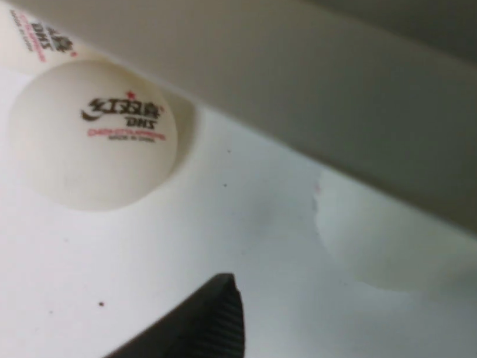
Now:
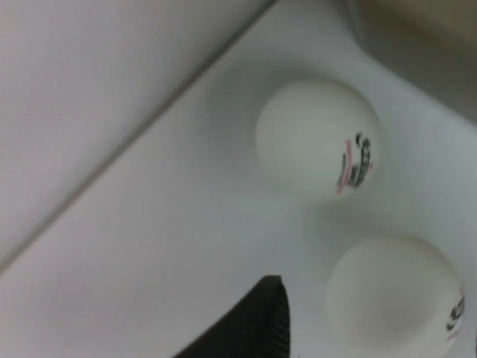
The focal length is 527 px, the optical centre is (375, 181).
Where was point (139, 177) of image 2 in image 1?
out of view
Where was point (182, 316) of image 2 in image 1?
out of view
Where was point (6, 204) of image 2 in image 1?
out of view
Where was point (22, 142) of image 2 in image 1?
out of view
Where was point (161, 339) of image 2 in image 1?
out of view
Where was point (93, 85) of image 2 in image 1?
out of view
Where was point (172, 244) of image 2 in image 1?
out of view
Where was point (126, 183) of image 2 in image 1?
out of view
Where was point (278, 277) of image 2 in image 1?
on the gripper
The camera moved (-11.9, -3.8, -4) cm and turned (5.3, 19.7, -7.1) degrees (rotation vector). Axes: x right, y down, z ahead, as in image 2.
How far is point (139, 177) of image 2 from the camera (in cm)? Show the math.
Same point in image 1: out of view, so can't triangulate
Estimated depth ~ 16.3 cm
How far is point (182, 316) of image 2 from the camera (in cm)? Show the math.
Same point in image 1: out of view, so can't triangulate
Estimated depth ~ 15.2 cm
